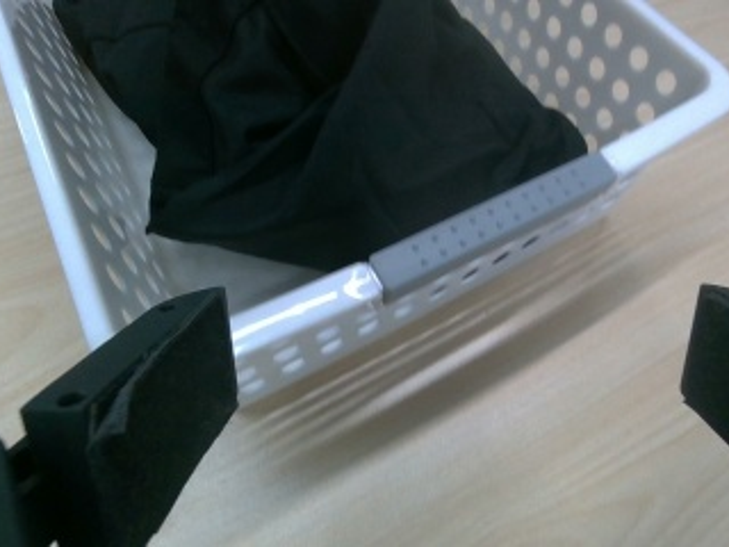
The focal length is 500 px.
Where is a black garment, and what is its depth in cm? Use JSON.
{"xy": [338, 117], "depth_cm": 16.1}
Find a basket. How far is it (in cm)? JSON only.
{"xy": [609, 64], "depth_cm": 20.6}
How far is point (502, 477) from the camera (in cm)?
18.3
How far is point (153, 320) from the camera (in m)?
0.075
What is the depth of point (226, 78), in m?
0.169
